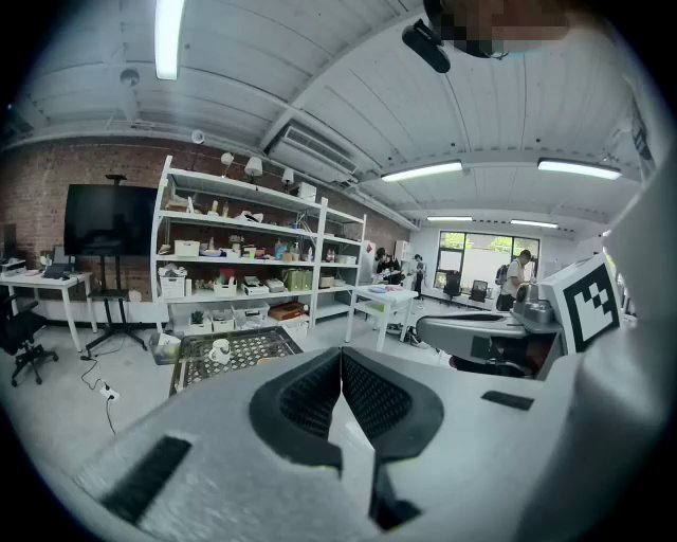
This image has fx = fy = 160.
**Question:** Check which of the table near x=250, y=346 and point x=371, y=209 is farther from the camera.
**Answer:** point x=371, y=209

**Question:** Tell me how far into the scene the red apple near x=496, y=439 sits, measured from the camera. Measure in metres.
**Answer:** Not in this picture.

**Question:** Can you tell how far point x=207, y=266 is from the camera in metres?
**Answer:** 1.81

